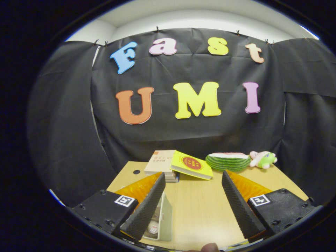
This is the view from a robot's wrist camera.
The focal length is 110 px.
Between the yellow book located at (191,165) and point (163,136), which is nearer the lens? The yellow book located at (191,165)
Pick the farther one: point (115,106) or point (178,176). Point (115,106)
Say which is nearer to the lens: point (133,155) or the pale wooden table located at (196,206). The pale wooden table located at (196,206)
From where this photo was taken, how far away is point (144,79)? Approx. 0.859 meters
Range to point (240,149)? Approx. 0.847 meters
